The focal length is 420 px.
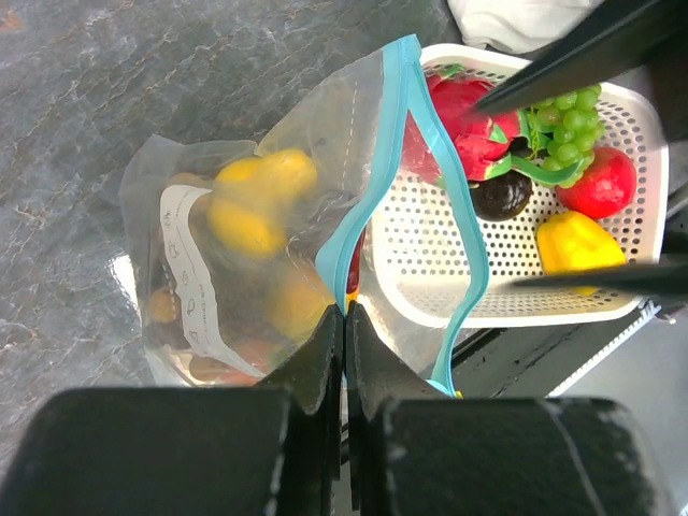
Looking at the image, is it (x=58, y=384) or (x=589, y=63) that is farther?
(x=58, y=384)

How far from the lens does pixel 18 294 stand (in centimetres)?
32.2

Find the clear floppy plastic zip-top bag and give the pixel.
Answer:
(195,205)

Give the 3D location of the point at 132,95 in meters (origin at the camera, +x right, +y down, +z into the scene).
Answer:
(-0.177, -0.134, 0.339)

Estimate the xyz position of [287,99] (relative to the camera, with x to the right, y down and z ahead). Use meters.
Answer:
(-0.057, -0.147, 0.386)

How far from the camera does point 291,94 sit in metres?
0.39

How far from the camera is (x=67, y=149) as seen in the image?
326 mm

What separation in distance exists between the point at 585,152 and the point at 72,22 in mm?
457

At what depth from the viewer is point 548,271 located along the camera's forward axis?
1.613 feet

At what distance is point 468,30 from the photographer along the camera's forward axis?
0.43m

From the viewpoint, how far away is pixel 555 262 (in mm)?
472

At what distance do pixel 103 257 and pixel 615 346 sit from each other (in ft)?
2.07

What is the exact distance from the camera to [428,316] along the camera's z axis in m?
0.36

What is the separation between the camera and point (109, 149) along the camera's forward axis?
0.34 m

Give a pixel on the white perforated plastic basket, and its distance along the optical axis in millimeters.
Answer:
[430,291], 443 millimeters

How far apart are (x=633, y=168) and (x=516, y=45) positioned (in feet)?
0.61

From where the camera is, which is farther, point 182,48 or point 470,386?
point 470,386

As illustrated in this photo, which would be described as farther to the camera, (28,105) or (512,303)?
(512,303)

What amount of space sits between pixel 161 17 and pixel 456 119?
25.6 centimetres
